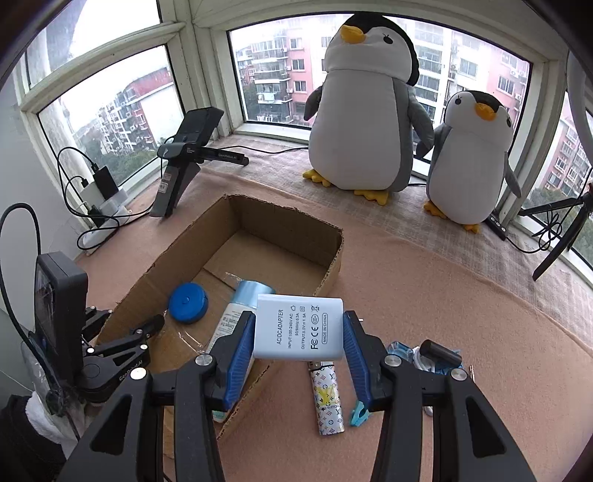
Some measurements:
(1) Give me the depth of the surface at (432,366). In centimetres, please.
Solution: 17.9 cm
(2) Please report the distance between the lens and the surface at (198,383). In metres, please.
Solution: 0.062 m
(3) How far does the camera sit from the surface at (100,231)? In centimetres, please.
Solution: 33.4 cm
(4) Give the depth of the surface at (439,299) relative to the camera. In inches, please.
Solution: 9.2 in
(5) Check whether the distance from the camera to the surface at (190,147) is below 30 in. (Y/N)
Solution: Y
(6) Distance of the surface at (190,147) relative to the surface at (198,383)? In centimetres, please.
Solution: 36.9 cm
